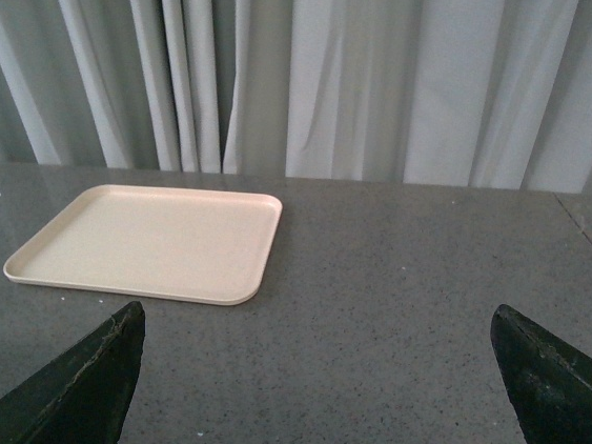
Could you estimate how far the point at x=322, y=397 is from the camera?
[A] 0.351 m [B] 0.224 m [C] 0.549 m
A
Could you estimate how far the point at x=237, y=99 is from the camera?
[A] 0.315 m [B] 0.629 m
B
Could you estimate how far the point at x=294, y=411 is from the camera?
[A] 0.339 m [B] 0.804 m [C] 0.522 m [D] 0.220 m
A
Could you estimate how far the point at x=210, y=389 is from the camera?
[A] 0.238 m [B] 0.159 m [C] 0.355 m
C
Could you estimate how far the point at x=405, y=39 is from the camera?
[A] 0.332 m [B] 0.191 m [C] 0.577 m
C
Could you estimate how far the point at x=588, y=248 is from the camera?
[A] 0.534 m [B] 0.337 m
A
